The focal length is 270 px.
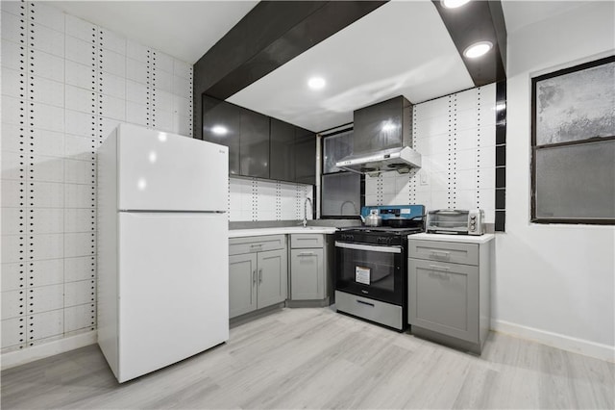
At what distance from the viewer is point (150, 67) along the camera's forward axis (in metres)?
2.52

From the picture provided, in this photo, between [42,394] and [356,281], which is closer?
[42,394]

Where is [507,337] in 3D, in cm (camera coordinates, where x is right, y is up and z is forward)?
(173, -114, 229)

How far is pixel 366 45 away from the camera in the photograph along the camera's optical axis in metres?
2.03

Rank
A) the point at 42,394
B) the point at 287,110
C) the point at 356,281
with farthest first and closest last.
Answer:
the point at 287,110, the point at 356,281, the point at 42,394

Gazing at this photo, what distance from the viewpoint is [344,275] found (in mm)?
2842

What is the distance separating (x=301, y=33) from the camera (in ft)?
5.78

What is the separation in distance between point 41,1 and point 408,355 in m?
3.80

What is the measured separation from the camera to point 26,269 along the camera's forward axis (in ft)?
6.27

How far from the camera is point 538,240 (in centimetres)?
222

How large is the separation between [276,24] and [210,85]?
1.01 m

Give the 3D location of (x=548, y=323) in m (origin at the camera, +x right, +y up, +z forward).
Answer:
(1.95, -0.96, 2.16)

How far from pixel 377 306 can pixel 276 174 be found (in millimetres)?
1941

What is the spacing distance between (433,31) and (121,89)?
2.57 meters

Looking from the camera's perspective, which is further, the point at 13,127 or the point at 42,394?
the point at 13,127

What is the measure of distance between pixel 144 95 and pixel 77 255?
59.1 inches

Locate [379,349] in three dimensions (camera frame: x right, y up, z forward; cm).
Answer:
(56, -114, 209)

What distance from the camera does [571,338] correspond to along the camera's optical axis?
6.74ft

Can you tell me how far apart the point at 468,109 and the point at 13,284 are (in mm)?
4018

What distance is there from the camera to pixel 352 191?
3738mm

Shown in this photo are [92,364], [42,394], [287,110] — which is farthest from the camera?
[287,110]

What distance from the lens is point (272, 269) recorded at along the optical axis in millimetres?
2836

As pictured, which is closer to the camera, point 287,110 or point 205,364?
point 205,364
